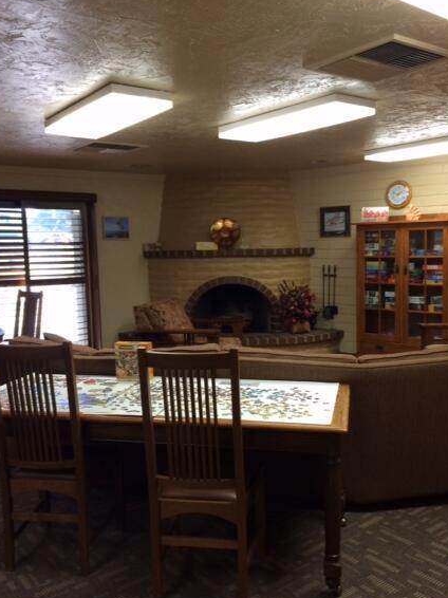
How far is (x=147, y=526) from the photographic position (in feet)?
9.50

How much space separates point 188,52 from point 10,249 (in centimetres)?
414

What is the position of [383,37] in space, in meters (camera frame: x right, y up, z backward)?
(0.66, 1.09, -2.29)

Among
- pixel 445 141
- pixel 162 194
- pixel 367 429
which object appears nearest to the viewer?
pixel 367 429

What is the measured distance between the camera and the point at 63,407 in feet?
8.44

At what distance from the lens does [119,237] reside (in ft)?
22.2

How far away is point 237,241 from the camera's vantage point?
6.79m

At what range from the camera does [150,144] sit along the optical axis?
4.68m

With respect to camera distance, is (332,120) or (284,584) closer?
(284,584)

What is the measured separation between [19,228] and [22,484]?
160 inches

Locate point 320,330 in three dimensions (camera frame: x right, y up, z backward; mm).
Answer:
(1187, -383, -6715)

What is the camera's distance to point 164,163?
584cm

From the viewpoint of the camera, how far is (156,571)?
2284 mm

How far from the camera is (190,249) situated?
6.86 metres

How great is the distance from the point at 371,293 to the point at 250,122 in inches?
118

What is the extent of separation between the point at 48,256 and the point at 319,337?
10.8 feet

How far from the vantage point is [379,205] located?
6.34 m

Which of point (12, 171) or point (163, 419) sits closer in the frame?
point (163, 419)

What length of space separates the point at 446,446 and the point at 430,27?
2.08 metres

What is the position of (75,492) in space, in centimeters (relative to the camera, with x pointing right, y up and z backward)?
(-68, -89, -249)

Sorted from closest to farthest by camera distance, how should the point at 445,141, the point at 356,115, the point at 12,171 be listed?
1. the point at 356,115
2. the point at 445,141
3. the point at 12,171

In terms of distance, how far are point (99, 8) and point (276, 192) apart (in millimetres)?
4973

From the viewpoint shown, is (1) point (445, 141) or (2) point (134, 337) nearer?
(1) point (445, 141)
